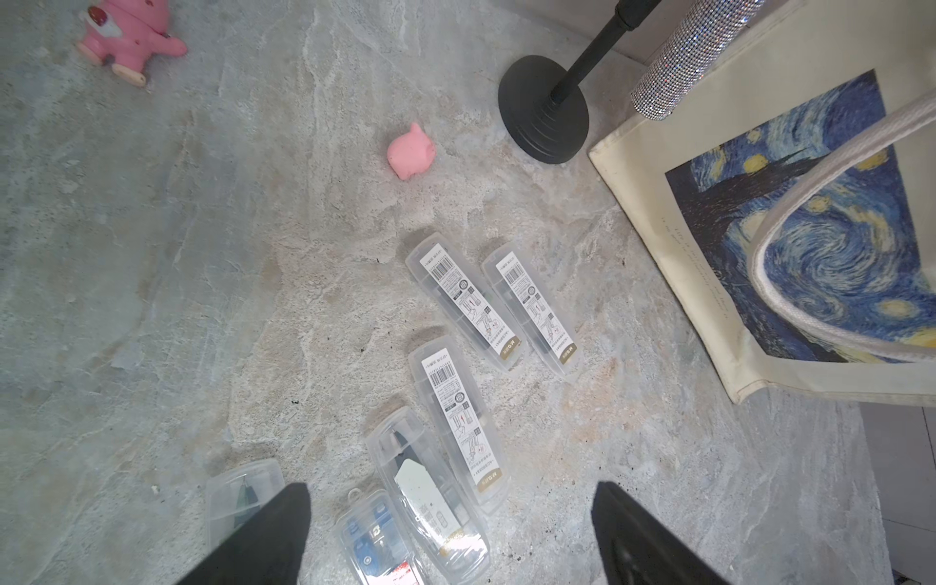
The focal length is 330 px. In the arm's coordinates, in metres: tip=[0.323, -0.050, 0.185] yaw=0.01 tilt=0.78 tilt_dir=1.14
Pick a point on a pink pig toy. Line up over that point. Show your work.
Pink pig toy: at (125, 25)
Where the gripper would land: (367, 426)
Error right in the image ≈ -0.172 m
Error up in the image ≈ 0.244 m
Image right, in the arm's axes = (cos(yaw), sin(yaw)) = (cos(0.01), sin(0.01)) = (1.000, 0.010)
Image up, in the arm's axes = (-sin(yaw), cos(yaw)) = (-0.010, 1.000)
Move = error right × image right + error up × image up = -0.172 × (1.000, 0.010) + 0.244 × (-0.010, 1.000) = (-0.174, 0.242) m
Goal = tip + move = (0.323, -0.050) + (-0.174, 0.242) = (0.149, 0.192) m
Distance to move = √((-0.174)² + 0.242²) = 0.298 m
Already lined up (within 0.02 m)? 0.298 ≥ 0.02, so no
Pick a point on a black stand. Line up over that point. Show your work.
Black stand: at (541, 100)
Where the gripper would land: (367, 426)
Error right in the image ≈ 0.160 m
Error up in the image ≈ 0.305 m
Image right, in the arm's axes = (cos(yaw), sin(yaw)) = (cos(0.01), sin(0.01)) = (1.000, 0.010)
Image up, in the arm's axes = (-sin(yaw), cos(yaw)) = (-0.010, 1.000)
Move = error right × image right + error up × image up = 0.160 × (1.000, 0.010) + 0.305 × (-0.010, 1.000) = (0.157, 0.307) m
Goal = tip + move = (0.323, -0.050) + (0.157, 0.307) = (0.480, 0.257) m
Distance to move = √(0.157² + 0.307²) = 0.345 m
Already lined up (within 0.02 m)? 0.345 ≥ 0.02, so no
